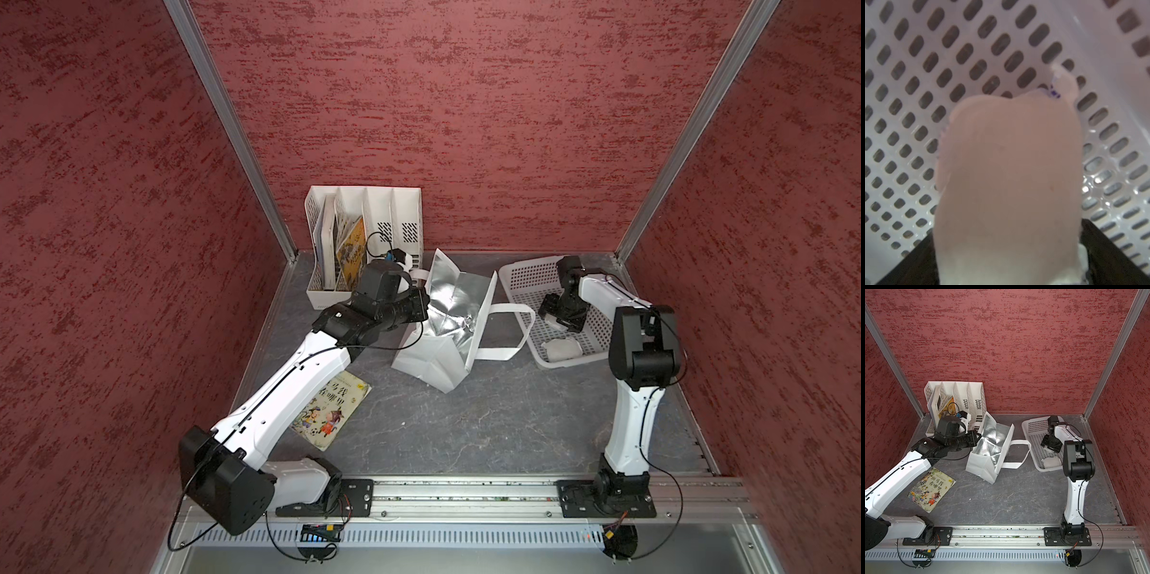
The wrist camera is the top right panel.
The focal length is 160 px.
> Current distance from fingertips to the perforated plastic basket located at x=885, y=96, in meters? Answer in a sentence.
Right now, the perforated plastic basket located at x=885, y=96 is 0.103 m from the gripper tips.
